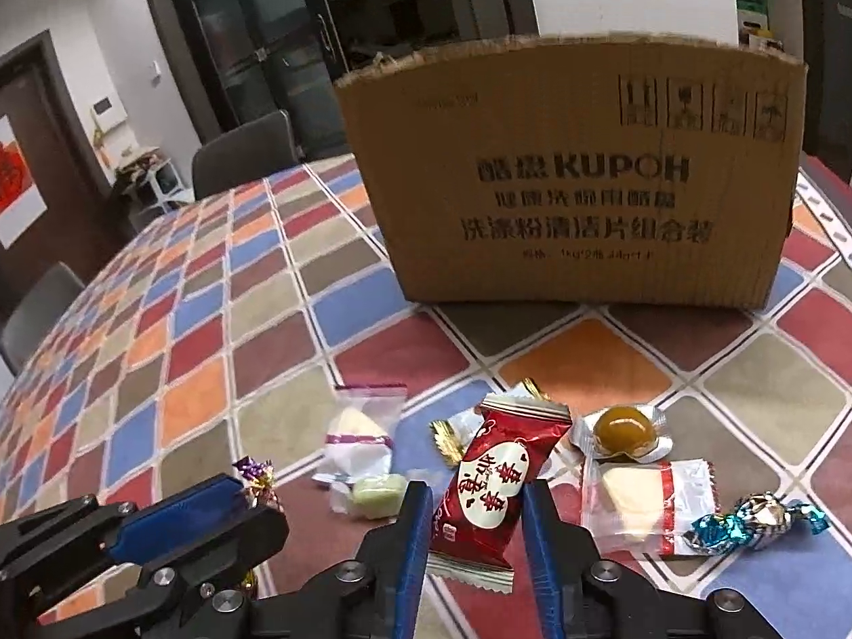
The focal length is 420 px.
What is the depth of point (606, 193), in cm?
18.0
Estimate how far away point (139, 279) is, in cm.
50.5
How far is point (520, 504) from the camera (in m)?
0.114
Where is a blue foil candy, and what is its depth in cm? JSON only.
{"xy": [762, 519], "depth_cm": 12.4}
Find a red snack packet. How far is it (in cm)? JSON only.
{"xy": [476, 516], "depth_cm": 11.2}
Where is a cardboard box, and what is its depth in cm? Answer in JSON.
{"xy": [615, 167], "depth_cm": 16.8}
